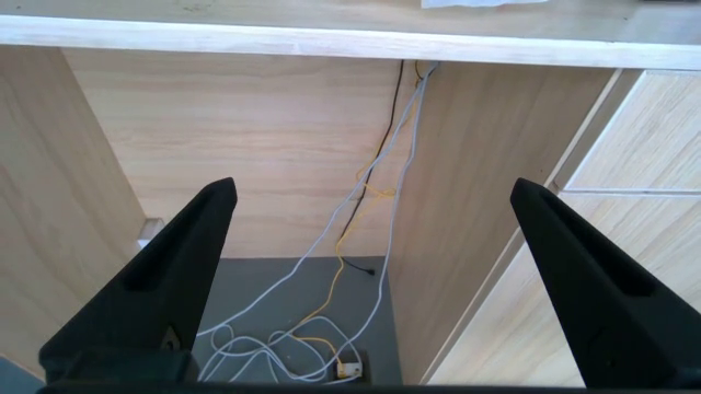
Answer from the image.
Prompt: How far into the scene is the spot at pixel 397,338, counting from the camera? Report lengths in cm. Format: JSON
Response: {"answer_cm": 109.3}

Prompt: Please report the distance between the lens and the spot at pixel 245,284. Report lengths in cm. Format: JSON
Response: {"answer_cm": 116.8}

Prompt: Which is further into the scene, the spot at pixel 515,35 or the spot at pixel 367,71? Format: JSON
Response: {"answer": "spot at pixel 367,71"}

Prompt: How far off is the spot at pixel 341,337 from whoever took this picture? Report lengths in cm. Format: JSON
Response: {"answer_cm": 109.2}

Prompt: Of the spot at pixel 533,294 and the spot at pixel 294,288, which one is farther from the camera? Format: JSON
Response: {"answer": "spot at pixel 294,288"}

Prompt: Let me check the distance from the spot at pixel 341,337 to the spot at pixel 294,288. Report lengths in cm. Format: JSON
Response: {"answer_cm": 21.4}

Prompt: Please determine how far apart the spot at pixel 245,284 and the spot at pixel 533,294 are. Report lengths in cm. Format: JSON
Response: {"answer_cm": 88.0}

